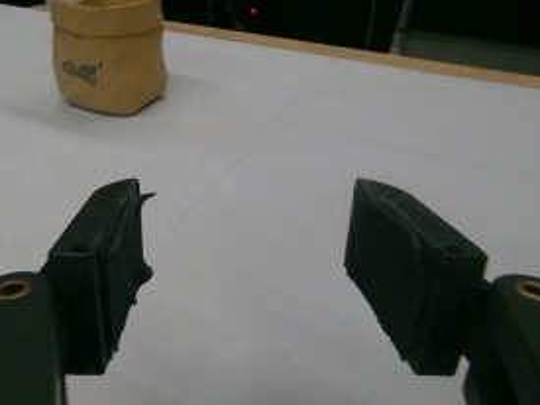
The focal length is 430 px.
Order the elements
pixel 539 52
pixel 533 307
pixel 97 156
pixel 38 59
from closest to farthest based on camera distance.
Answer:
pixel 533 307
pixel 97 156
pixel 38 59
pixel 539 52

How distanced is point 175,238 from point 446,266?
14.8 cm

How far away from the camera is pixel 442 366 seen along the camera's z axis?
85 mm

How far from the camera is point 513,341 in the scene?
6.5 centimetres

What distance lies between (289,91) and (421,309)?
0.291 metres

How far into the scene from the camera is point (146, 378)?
0.146m

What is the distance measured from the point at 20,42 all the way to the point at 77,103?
0.673 feet

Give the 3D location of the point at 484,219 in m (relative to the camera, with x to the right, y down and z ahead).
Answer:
(0.108, 0.008, 0.234)

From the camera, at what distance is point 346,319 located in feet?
0.574

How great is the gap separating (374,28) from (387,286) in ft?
5.544

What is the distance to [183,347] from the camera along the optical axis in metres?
0.158

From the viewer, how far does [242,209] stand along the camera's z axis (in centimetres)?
22.5

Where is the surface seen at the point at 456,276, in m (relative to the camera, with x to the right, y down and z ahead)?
(0.031, 0.013, 0.078)

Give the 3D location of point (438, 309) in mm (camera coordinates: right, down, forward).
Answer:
(29, 19, 80)

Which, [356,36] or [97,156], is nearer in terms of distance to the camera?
[97,156]

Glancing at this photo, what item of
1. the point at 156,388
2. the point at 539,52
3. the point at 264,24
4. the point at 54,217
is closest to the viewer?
the point at 156,388

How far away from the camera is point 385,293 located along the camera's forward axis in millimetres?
93

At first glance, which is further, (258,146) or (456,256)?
(258,146)

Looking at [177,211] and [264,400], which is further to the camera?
[177,211]

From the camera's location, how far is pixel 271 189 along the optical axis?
241mm

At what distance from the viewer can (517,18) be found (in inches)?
59.52

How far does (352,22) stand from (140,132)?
5.016 feet

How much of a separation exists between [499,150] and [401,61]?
21.2cm
